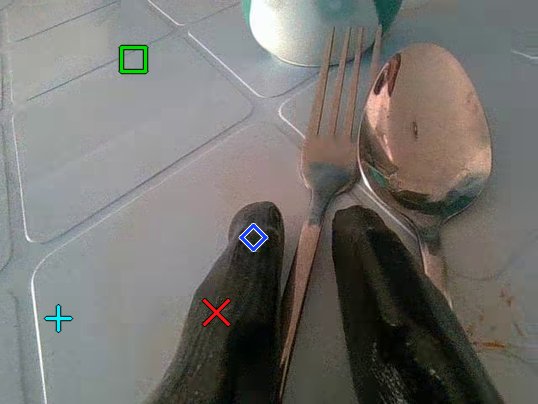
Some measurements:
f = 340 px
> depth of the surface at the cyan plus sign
About 0.099 m.
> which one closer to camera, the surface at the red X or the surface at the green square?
The surface at the red X is closer to the camera.
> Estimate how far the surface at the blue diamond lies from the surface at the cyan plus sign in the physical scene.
roughly 0.065 m
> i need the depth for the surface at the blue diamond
It's 0.082 m away.
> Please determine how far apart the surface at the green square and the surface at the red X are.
roughly 0.172 m
